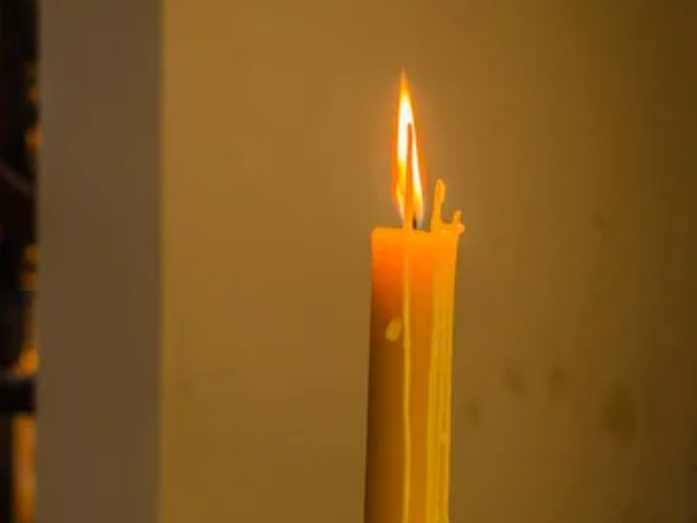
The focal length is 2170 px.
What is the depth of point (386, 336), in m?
0.599
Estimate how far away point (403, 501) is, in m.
0.602
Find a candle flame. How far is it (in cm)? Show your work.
Pixel: (407, 158)
Edges: (403, 75), (411, 225)
Apparent size = √((411 - 403)² + (225 - 75)²) = 150 px
Actual size ≈ 4.4 cm
Depth = focal length × actual size / apparent size = 2170 × 4.4 / 150 = 63.7 cm
